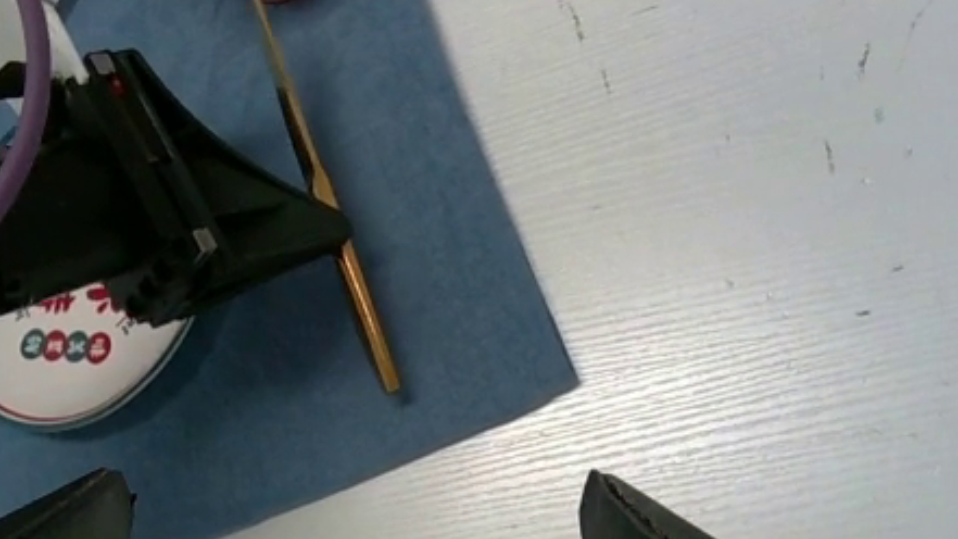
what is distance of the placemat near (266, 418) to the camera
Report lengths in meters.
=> 0.431
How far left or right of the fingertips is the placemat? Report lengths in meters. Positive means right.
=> -0.057
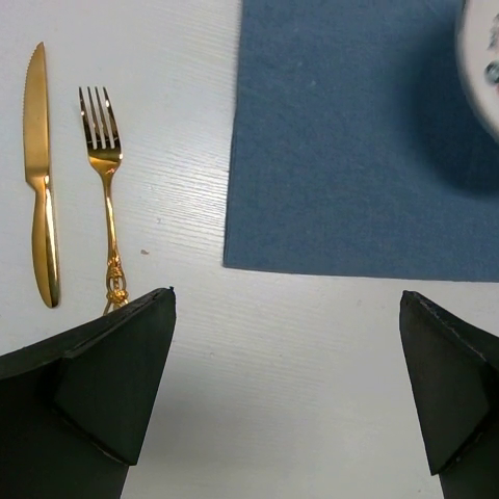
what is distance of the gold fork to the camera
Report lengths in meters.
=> 0.342
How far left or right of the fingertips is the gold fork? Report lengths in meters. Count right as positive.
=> -0.160
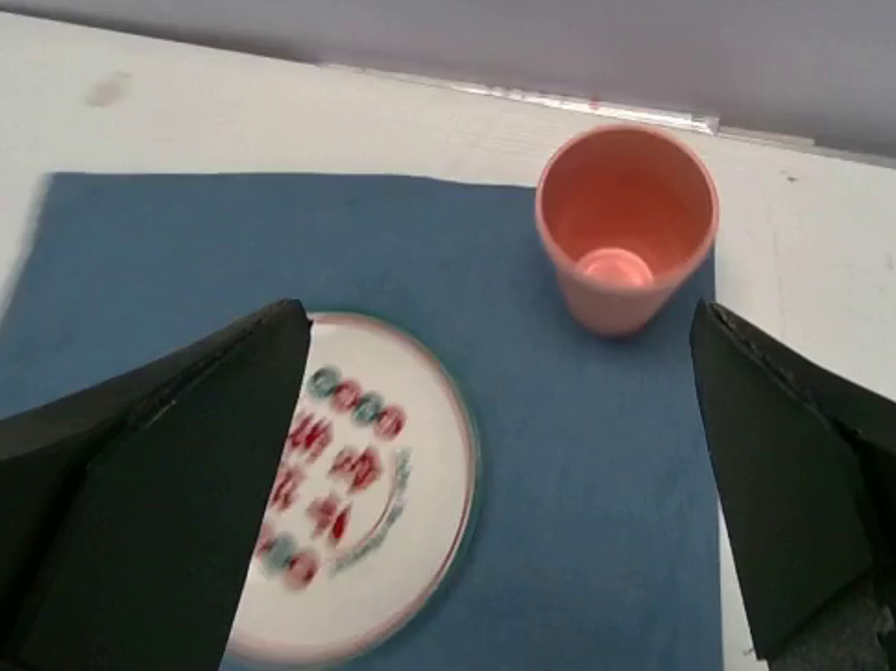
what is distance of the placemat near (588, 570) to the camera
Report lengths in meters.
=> 0.407
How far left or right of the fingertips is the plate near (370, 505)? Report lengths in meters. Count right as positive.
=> -0.088
